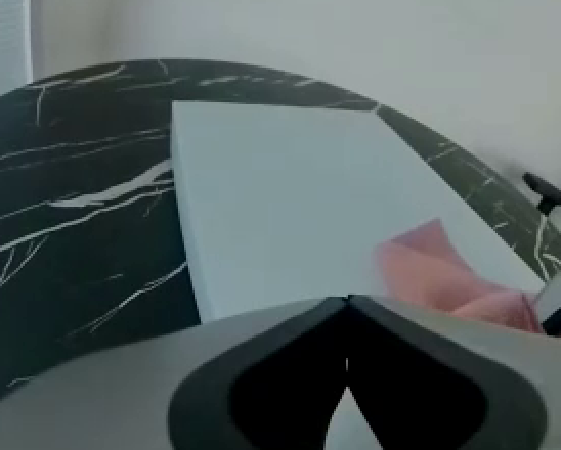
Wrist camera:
- Based on this photo, what's the distance between the sheet at pixel (x=279, y=197) and the surface at (x=68, y=236)? Don't guess: give "n/a" if it isn't shown.
- In the real scene, the sheet at pixel (x=279, y=197) and the surface at (x=68, y=236) are separated by 16.1 centimetres, point to point.
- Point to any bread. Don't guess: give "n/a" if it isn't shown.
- n/a
